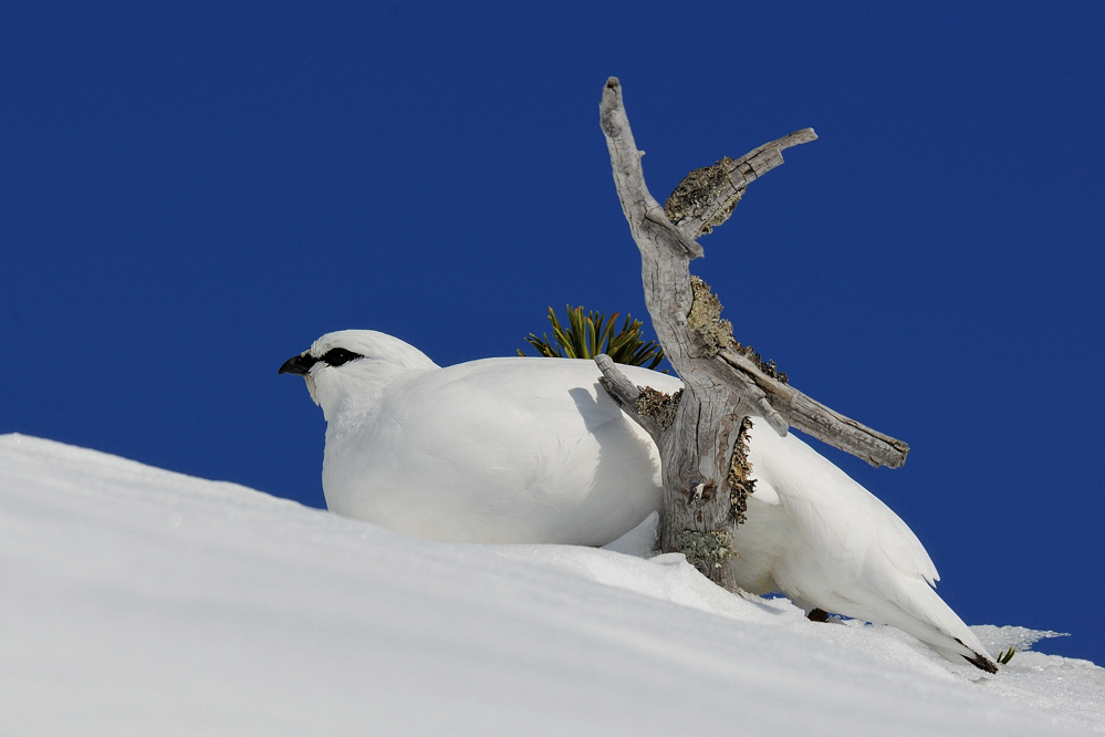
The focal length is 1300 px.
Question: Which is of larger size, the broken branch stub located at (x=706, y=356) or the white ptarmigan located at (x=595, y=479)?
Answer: The white ptarmigan is bigger in reality.

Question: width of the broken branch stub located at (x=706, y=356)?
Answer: Somewhere near 130 millimetres.

